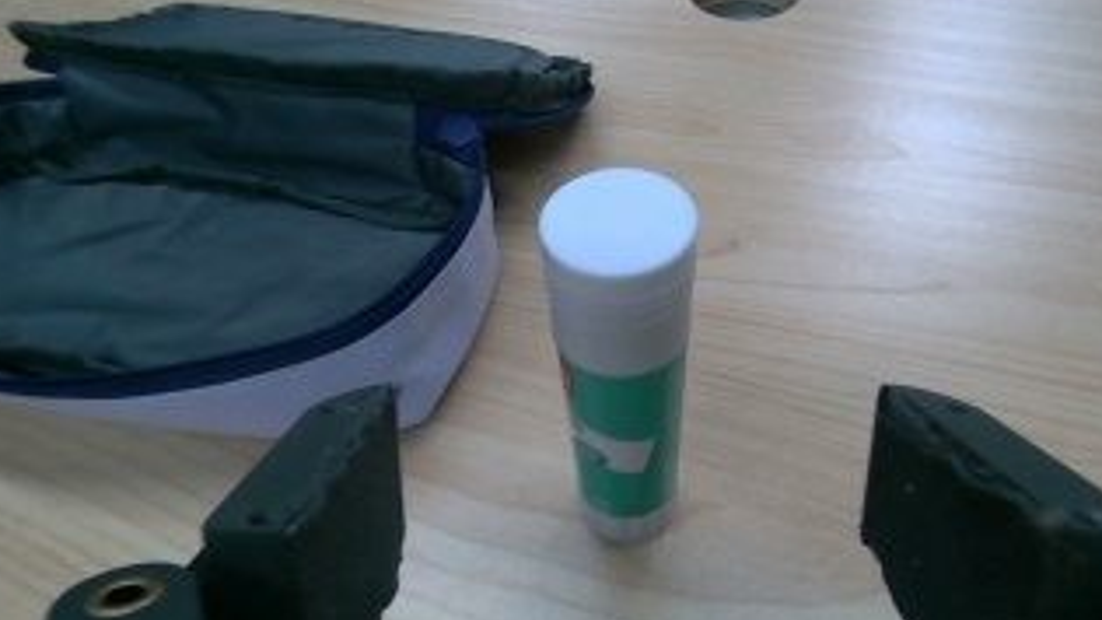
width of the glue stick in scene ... 2.3cm
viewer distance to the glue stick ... 13.3cm
